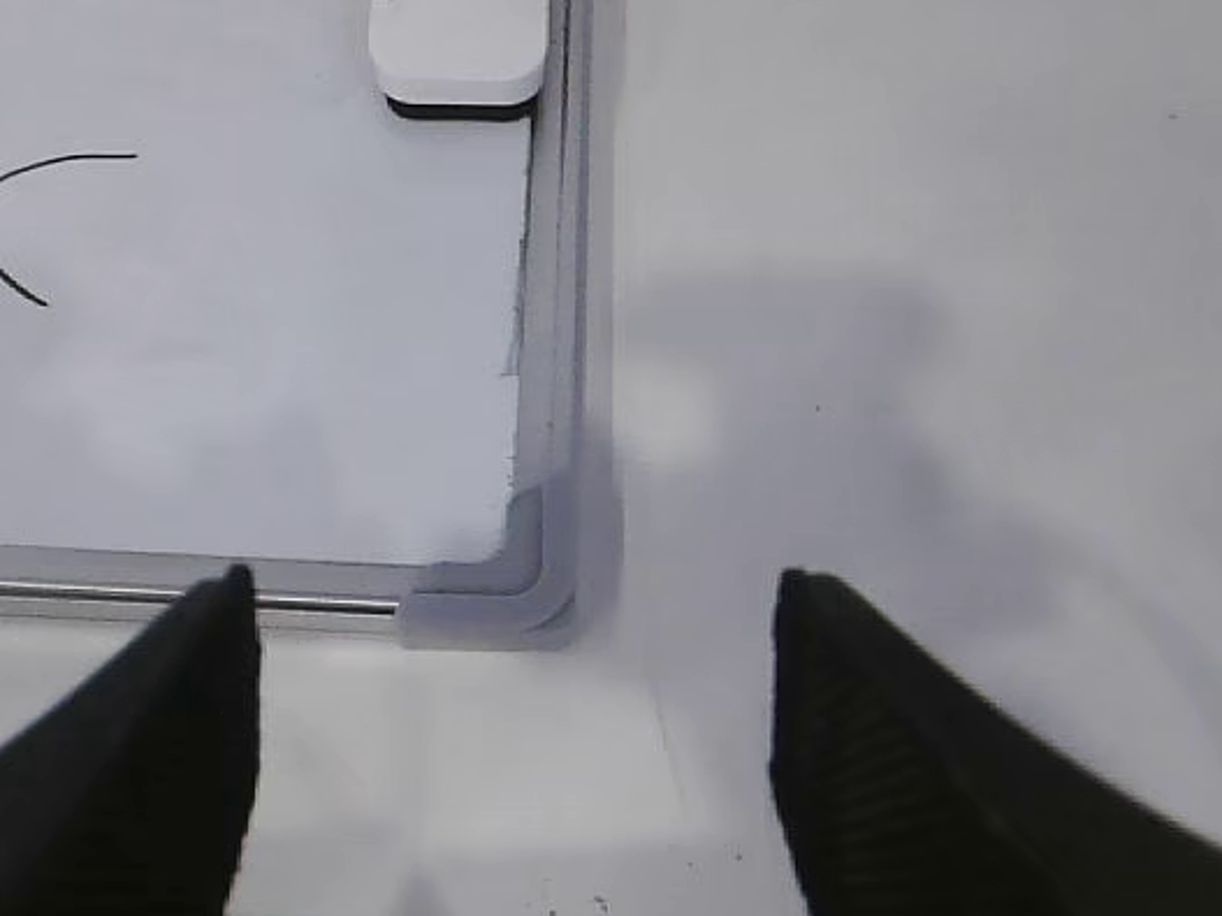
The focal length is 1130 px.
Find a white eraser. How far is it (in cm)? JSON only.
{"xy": [460, 8], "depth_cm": 39.9}
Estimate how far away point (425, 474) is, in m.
0.338
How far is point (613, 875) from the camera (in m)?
0.292
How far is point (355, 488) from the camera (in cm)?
33.6
